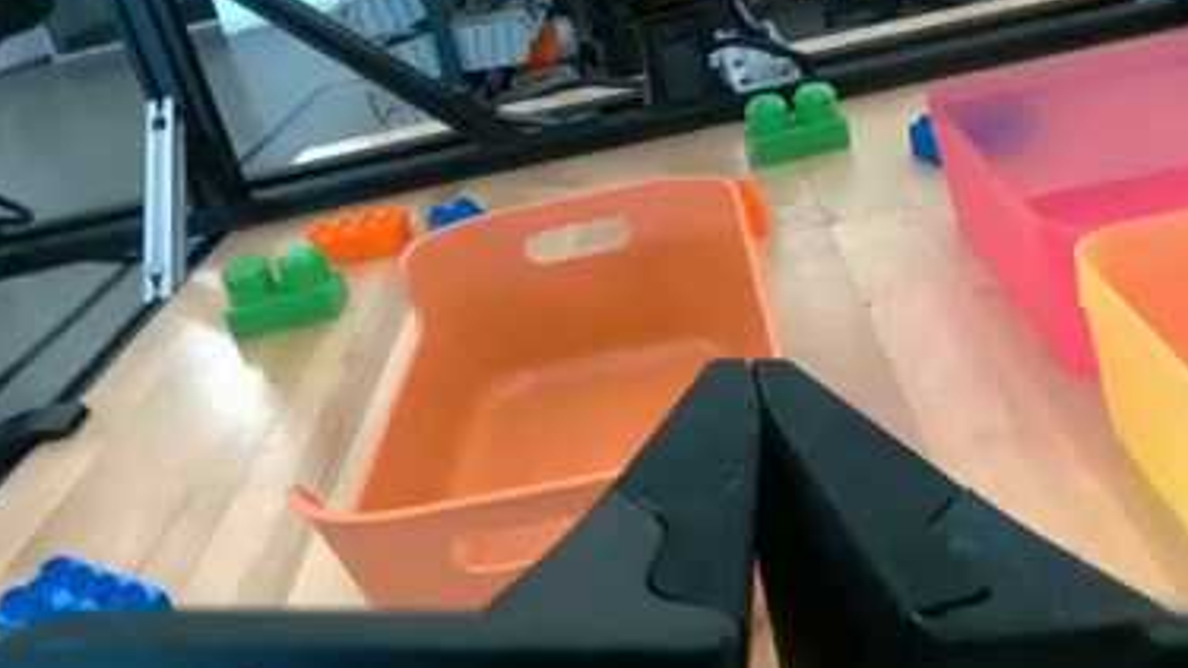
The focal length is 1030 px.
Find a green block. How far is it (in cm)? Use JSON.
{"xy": [803, 128], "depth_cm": 64.4}
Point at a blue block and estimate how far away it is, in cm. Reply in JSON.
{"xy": [77, 587], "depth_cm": 36.6}
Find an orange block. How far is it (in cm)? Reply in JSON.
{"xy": [359, 235], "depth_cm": 64.9}
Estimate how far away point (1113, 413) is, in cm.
34.1
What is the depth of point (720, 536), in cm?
6.7
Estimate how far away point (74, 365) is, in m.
0.622
